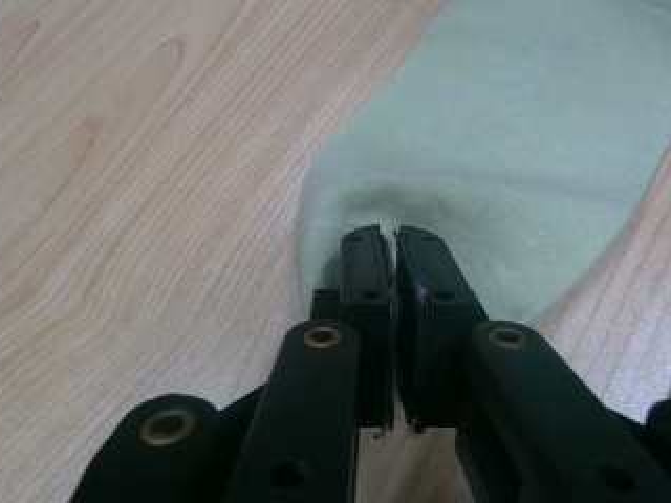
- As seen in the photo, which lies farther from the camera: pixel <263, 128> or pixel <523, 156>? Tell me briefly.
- Comparing pixel <263, 128> with pixel <523, 156>, the object at greater depth is pixel <263, 128>.
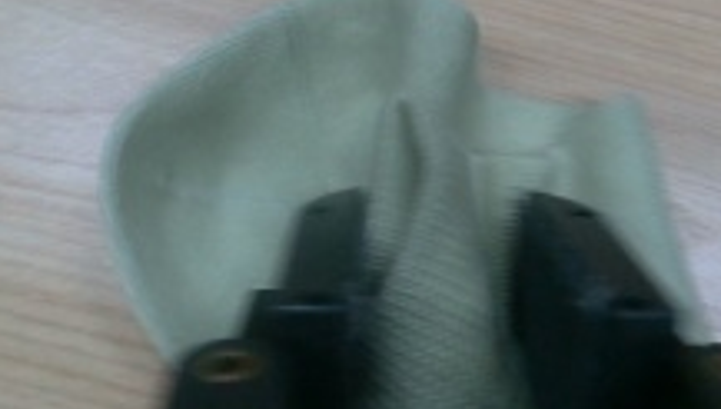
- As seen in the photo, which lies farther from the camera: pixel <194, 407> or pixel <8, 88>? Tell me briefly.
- Comparing pixel <194, 407> with pixel <8, 88>, the object at greater depth is pixel <8, 88>.
